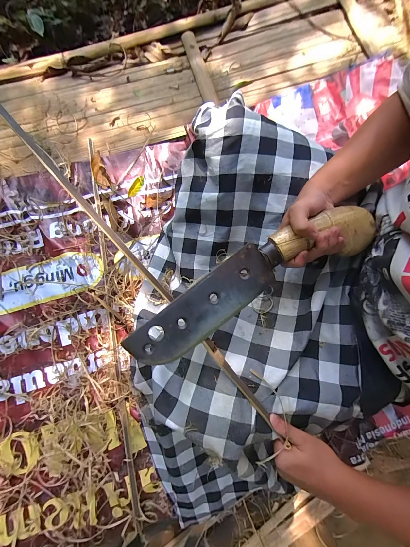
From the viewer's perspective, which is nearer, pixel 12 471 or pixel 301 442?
pixel 301 442

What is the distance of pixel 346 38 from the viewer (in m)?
0.661

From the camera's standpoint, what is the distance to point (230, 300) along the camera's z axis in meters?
0.315

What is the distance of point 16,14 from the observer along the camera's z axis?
3.763ft

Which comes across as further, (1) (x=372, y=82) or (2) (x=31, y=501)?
(1) (x=372, y=82)

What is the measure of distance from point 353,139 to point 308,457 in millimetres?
455

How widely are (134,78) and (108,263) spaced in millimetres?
541

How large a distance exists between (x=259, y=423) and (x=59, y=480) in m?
0.449

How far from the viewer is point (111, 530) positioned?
0.478 meters

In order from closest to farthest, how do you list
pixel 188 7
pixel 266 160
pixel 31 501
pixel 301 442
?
pixel 301 442 < pixel 266 160 < pixel 31 501 < pixel 188 7

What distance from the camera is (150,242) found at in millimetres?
561

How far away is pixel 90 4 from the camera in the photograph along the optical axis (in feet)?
4.263

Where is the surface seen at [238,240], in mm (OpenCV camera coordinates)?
(62, -61, 436)

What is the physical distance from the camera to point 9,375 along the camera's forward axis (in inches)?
20.48

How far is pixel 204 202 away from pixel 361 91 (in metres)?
0.592

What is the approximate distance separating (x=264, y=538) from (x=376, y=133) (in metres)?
1.221

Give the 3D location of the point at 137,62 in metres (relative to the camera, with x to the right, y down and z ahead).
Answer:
(-0.193, -0.604, 0.671)

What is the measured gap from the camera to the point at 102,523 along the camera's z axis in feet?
1.560

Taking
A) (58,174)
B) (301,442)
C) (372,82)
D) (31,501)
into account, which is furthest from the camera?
(372,82)

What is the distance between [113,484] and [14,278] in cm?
49.9

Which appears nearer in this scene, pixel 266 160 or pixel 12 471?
pixel 266 160

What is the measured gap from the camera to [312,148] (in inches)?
15.70

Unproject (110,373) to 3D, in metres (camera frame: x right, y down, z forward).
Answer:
(-0.204, 0.216, 0.504)
